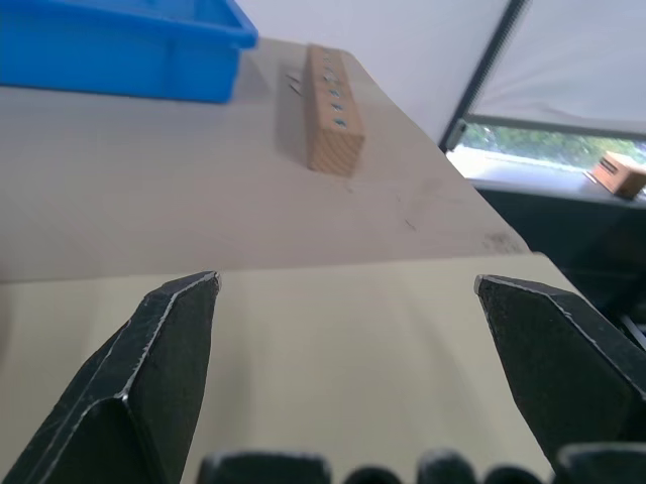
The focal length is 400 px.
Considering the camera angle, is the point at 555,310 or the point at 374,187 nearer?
the point at 555,310

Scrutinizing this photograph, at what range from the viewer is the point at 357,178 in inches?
11.80

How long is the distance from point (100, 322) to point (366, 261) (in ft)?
0.450

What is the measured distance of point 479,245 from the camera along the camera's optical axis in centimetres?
27.5

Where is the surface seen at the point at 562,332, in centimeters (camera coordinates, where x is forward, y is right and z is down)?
(7.0, 4.3, 1.6)

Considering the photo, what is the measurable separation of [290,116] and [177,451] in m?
0.318

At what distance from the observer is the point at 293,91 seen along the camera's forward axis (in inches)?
15.54

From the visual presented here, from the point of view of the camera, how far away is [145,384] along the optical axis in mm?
61

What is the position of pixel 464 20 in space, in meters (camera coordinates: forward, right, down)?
(0.803, 0.295, -0.448)

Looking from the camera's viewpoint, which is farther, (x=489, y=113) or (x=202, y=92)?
(x=489, y=113)

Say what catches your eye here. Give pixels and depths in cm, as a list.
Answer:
- wooden block [334,108]: 30.0 cm

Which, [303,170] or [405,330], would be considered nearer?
[405,330]

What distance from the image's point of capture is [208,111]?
1.045 feet

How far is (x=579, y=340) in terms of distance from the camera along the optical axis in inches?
2.61

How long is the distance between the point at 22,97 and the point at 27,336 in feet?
0.680

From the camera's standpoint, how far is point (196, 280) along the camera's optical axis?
84 mm

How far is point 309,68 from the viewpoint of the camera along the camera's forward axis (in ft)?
1.241

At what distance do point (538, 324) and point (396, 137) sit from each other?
0.323 m
